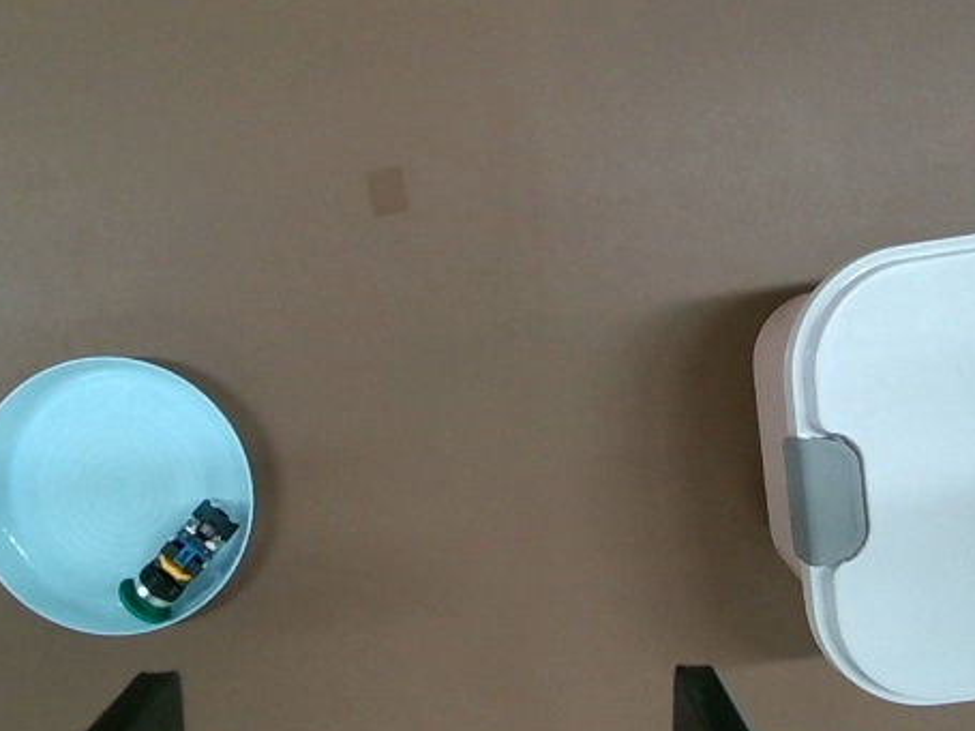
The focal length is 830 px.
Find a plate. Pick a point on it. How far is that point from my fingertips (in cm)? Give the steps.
Where the fingertips would meet: at (434, 683), depth ~ 16.4 cm
Plate: at (97, 457), depth ~ 55.5 cm
Ahead = object depth - fingertip depth = 55.5 - 16.4 = 39.1 cm
Right of the fingertips ~ -25.1 cm
Down from the fingertips ~ -0.3 cm
Straight-line distance = sqrt(ahead**2 + right**2 + down**2) = sqrt(39.1**2 + (-25.1)**2 + (-0.3)**2) = 46.5 cm
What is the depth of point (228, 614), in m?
0.57
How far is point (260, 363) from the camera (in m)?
0.56
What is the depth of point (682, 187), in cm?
55.2
